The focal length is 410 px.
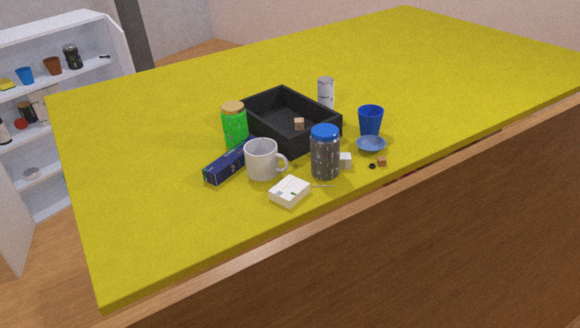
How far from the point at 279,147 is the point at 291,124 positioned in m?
0.167

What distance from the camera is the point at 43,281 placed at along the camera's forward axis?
208.0 cm

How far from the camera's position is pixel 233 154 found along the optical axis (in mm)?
1145

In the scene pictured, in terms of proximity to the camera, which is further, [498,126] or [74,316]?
[74,316]

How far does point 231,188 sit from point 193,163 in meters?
0.176

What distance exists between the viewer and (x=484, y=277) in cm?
90.4

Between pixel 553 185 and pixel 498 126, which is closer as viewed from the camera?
pixel 553 185

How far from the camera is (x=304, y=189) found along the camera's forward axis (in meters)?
1.024

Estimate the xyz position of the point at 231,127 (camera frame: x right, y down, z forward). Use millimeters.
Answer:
(-168, -105, 1181)

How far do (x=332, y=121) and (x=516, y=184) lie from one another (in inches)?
21.96

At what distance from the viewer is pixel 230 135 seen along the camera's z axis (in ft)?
3.935

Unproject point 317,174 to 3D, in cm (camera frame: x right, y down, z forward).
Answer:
(7.1, 2.8, 107.8)

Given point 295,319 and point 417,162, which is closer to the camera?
point 295,319

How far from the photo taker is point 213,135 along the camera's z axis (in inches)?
51.51

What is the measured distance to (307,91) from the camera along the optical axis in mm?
1526

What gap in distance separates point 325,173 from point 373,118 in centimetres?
24.9

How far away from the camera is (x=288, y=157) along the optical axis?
3.834 ft

